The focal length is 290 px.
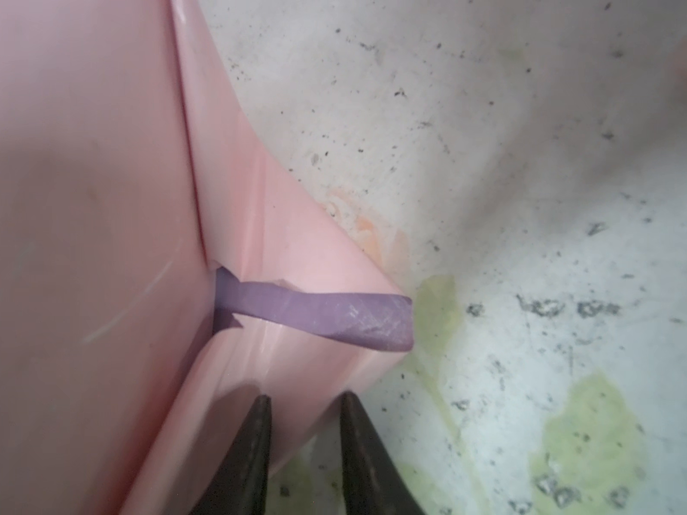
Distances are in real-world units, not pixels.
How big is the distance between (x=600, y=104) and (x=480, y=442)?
0.412 ft

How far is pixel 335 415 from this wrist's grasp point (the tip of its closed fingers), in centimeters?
1.1

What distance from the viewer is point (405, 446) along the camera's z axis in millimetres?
100

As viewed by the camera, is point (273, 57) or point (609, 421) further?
point (273, 57)

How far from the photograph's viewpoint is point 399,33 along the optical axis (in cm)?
12.8

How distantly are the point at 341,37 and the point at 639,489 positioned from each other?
7.16 inches

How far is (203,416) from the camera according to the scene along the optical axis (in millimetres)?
87

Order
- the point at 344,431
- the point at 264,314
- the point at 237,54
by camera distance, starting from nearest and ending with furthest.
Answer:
the point at 344,431 < the point at 264,314 < the point at 237,54

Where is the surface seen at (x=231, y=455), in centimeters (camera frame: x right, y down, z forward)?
(-2.7, 4.4, 6.8)

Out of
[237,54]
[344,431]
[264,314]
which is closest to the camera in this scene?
[344,431]

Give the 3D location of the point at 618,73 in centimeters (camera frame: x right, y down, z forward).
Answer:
(10.7, -6.8, 12.7)

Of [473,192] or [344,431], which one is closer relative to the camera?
[344,431]

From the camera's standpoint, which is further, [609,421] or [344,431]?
[609,421]

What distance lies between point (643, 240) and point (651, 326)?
0.027 m

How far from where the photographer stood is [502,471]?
0.100 metres

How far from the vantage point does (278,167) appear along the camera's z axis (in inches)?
4.54

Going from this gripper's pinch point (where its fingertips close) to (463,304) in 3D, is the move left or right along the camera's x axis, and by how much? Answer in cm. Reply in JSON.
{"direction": "right", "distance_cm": 5.5}

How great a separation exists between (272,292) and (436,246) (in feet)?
0.205

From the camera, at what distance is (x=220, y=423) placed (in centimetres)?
9.1

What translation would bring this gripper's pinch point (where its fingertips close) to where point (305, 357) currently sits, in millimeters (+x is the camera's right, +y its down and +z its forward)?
(-1, -16, 6)

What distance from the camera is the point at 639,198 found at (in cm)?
11.8

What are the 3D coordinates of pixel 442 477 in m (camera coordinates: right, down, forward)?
(0.030, 0.065, 0.099)

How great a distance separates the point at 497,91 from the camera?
0.407ft

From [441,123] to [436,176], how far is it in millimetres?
22

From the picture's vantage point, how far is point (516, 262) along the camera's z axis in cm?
11.2

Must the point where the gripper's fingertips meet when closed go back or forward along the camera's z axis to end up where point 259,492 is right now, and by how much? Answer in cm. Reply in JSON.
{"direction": "back", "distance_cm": 3.5}

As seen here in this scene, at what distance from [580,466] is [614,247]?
0.068m
